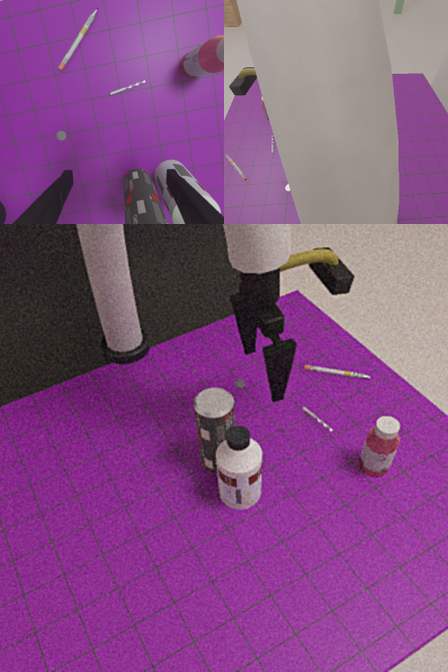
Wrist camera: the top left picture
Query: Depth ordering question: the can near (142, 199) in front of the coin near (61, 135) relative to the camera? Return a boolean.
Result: True
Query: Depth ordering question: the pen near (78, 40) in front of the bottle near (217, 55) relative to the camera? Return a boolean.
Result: False
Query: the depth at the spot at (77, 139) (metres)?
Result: Around 0.259 metres.
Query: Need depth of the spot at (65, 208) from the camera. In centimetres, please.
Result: Around 28.0 centimetres.
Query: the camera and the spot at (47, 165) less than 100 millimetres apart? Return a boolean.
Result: False
